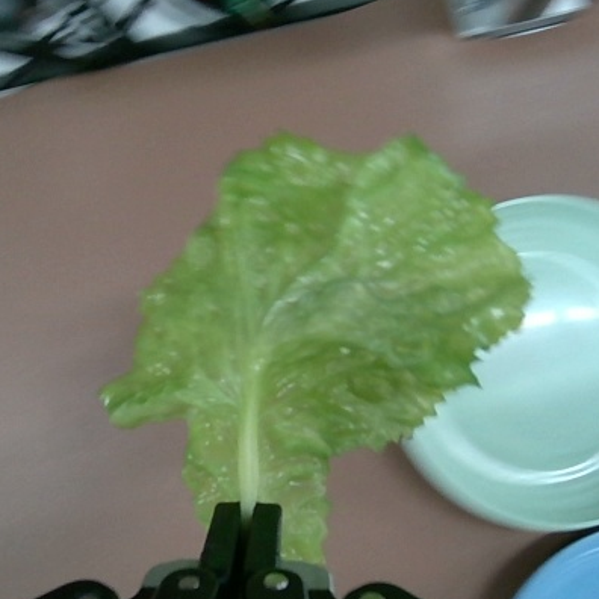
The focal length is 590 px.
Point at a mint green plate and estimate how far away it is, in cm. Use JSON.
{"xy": [592, 410], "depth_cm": 36.4}
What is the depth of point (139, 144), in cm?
38.5
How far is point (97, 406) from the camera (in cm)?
37.1
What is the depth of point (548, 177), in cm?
38.1
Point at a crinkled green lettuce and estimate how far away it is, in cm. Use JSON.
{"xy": [341, 292], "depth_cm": 16.6}
